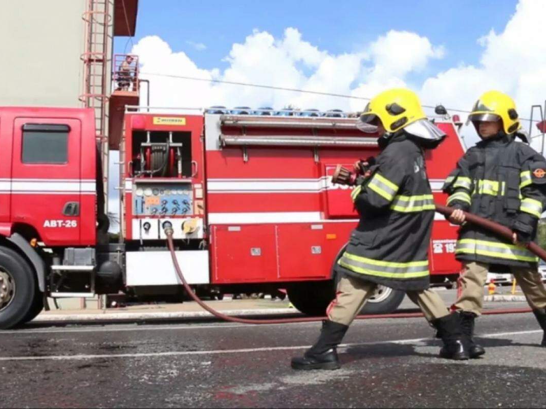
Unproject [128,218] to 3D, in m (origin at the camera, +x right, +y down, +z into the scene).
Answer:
(-1.77, 0.17, 8.55)

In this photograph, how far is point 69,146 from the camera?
8.14m

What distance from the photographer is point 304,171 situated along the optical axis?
364 inches

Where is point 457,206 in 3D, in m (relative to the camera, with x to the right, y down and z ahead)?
(1.25, 0.01, 4.75)

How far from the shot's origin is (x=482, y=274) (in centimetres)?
472

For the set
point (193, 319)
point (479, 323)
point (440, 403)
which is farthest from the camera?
point (193, 319)

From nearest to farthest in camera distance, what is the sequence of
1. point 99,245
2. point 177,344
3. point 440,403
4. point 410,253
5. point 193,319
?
point 440,403 → point 410,253 → point 177,344 → point 99,245 → point 193,319

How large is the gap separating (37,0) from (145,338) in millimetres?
15238

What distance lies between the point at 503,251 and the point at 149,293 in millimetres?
4922

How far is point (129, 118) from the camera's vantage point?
8.82 m

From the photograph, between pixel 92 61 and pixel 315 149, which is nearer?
pixel 315 149

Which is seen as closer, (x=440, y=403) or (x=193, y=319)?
(x=440, y=403)

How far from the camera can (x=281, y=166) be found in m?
9.20

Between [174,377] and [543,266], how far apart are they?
27504 mm

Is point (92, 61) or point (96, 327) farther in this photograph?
point (92, 61)

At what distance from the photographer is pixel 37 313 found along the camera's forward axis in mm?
8136

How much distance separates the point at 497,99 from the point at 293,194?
4518mm

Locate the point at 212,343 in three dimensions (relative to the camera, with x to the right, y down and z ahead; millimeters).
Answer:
(-488, 1113, 5581)

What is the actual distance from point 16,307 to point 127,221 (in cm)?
169

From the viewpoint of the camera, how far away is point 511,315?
805 centimetres

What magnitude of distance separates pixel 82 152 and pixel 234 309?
6.37 meters

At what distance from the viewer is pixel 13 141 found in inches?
316

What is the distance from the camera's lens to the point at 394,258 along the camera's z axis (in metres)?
4.10
